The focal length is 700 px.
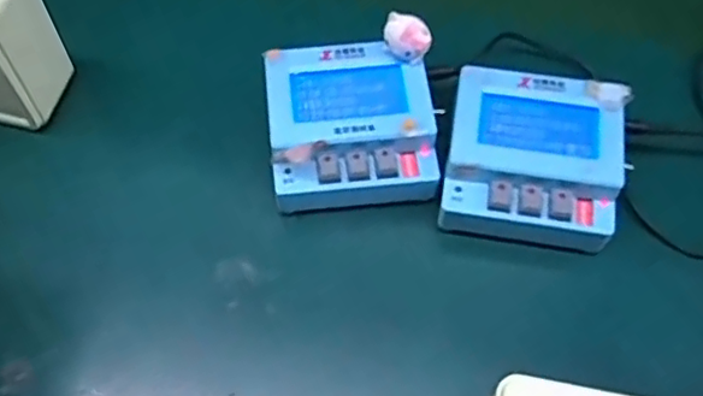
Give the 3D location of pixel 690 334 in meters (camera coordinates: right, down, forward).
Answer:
(0.203, 0.082, 0.422)

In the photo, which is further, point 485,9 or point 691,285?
point 485,9

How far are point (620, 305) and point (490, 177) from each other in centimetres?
11.7

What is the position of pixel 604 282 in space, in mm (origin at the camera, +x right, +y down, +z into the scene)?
(158, 53, 439)

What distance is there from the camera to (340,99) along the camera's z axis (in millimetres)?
445

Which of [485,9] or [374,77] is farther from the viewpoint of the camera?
[485,9]

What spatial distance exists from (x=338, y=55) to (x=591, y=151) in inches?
6.59

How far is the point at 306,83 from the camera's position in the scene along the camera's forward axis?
452mm

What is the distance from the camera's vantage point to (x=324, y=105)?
0.442 metres

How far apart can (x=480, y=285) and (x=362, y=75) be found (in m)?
0.169

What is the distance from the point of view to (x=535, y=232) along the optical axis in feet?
1.388

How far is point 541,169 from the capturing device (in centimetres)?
41.8

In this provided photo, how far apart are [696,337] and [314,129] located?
10.25 inches

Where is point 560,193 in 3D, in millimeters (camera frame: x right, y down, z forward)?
(124, -3, 420)

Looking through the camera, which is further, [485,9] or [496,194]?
[485,9]

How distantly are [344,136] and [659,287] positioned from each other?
212mm

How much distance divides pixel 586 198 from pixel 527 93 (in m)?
0.074

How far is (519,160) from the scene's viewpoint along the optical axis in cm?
41.9

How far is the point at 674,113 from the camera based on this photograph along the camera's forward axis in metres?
0.500

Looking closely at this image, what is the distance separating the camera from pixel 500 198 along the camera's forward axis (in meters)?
0.422

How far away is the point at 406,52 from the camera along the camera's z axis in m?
0.442
